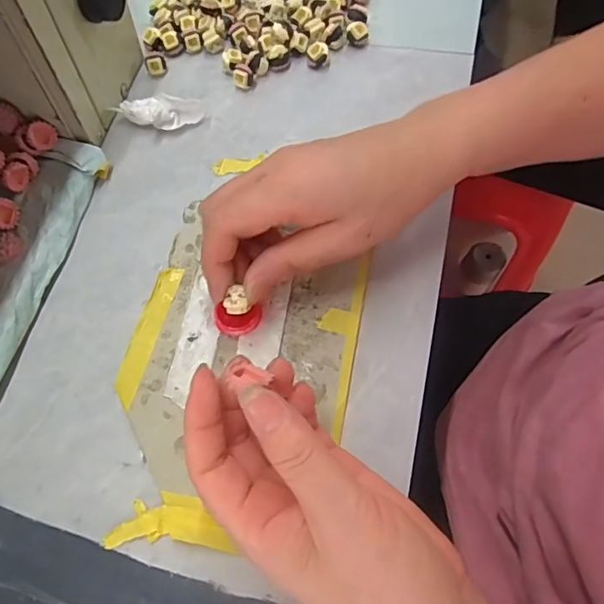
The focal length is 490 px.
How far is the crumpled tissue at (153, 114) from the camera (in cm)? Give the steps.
Edges: (111, 108), (198, 123)
Physical span ≈ 6.5 cm
Apparent span = √((198 − 111)² + (123 − 108)²) = 88 px
Distance = focal length × physical span / apparent span = 490 × 6.5 / 88 = 36.2 cm
